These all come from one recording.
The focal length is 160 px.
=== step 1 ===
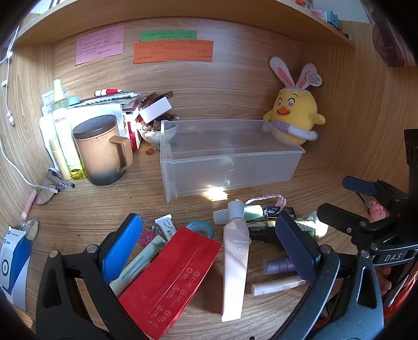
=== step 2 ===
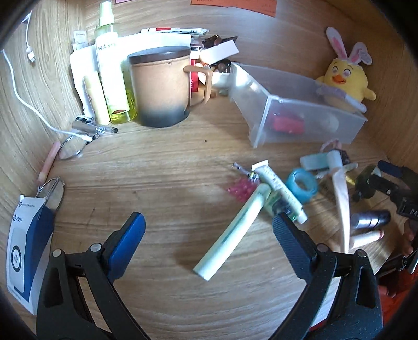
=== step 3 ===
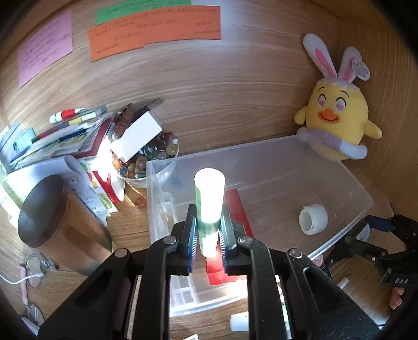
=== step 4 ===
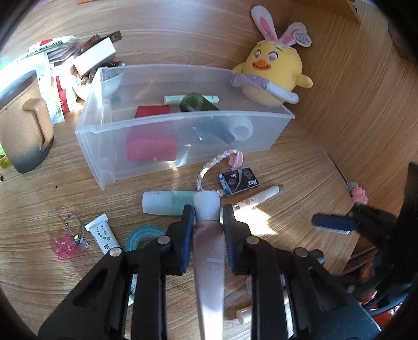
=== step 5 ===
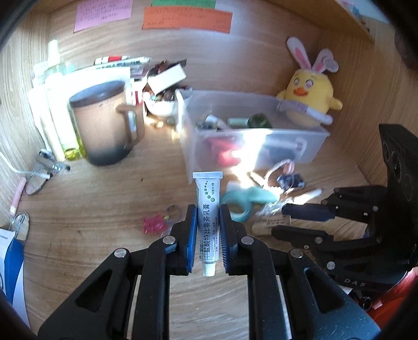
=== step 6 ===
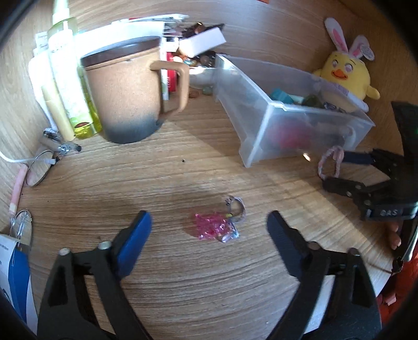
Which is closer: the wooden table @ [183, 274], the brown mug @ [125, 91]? The wooden table.
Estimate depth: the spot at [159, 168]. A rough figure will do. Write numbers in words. Six inches.
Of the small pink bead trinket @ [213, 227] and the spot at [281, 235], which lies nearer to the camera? The spot at [281, 235].
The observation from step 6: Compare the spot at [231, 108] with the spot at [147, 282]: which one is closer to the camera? The spot at [147, 282].
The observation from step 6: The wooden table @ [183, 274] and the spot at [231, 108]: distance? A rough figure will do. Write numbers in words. Seven inches.
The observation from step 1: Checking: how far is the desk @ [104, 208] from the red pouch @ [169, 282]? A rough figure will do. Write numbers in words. Seven inches.
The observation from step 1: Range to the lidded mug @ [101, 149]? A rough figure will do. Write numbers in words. Nine inches.
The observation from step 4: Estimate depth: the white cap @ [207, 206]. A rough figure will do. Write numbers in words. Four inches.
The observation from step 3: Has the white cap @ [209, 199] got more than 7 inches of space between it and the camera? No.
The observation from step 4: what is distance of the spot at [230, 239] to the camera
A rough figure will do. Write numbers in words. Three inches.
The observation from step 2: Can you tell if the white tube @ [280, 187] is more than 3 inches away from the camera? Yes.
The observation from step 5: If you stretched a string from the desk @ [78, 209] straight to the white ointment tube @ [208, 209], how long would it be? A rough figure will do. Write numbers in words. Seven inches.
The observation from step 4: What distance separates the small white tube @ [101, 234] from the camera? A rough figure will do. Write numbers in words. Four inches.
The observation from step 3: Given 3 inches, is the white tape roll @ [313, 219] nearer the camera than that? No.
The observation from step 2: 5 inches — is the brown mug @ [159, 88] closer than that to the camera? No.
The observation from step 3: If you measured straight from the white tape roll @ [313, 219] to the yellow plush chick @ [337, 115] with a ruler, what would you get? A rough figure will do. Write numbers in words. Eight inches.
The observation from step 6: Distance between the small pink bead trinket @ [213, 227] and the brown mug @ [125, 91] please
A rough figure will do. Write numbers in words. Six inches.
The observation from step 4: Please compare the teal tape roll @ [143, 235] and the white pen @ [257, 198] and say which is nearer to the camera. The teal tape roll.
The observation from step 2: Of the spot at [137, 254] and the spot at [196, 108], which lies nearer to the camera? The spot at [137, 254].
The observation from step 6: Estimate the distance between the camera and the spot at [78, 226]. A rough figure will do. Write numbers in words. Four inches.
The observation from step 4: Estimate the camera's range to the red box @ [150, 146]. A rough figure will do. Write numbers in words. Five inches.
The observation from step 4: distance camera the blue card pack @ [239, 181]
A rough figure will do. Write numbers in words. Seven inches.
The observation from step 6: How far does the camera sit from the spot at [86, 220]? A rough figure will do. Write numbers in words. Five inches.
